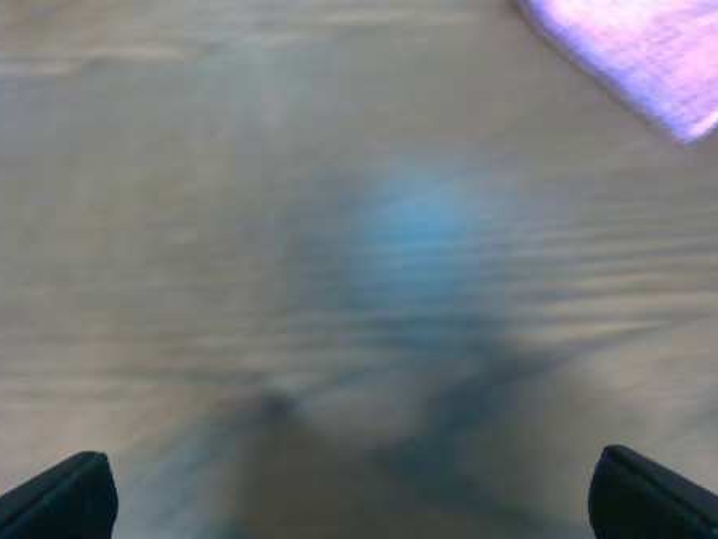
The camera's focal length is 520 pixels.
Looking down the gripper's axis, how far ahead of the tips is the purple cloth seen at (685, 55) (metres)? 0.192 m
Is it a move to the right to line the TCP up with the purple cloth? Yes
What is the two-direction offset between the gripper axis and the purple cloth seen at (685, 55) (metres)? 0.159 m to the right, 0.065 m up
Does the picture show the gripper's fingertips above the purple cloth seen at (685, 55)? No
